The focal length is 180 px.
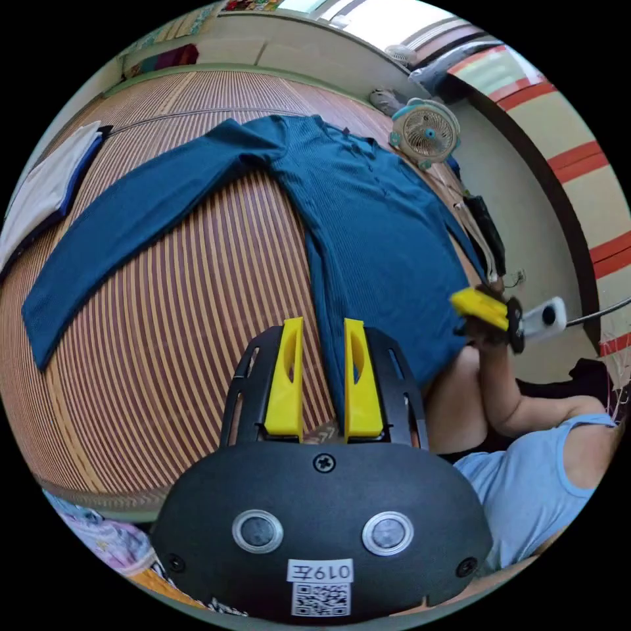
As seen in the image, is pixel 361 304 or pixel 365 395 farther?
pixel 361 304

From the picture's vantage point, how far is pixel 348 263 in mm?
270

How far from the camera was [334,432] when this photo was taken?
0.746ft

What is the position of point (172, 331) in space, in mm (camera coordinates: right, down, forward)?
(-155, 12, 157)

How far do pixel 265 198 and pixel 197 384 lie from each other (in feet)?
0.835

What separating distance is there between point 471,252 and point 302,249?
0.766 m

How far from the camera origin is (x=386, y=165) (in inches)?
16.48

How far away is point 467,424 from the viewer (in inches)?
14.07

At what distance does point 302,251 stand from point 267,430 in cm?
22.3

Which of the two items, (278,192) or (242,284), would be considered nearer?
(242,284)

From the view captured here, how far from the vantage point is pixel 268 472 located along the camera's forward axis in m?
0.042

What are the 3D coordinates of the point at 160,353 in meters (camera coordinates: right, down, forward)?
(-0.166, 0.034, 0.148)

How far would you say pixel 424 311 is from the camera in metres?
0.349

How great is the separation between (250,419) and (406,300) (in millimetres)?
338

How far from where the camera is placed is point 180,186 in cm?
16.0

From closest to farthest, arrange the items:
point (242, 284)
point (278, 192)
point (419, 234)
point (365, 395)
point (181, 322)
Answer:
point (365, 395)
point (181, 322)
point (242, 284)
point (278, 192)
point (419, 234)

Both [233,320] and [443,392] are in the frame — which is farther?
[443,392]

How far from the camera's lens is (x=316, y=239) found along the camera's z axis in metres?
0.237

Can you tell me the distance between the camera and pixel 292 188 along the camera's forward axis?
0.224 meters

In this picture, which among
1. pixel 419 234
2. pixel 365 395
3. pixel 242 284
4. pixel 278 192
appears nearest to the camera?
pixel 365 395

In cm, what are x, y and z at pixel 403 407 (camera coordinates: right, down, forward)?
(3.5, 3.6, 6.8)

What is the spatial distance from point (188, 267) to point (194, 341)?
0.275 feet

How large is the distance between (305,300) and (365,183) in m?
0.327
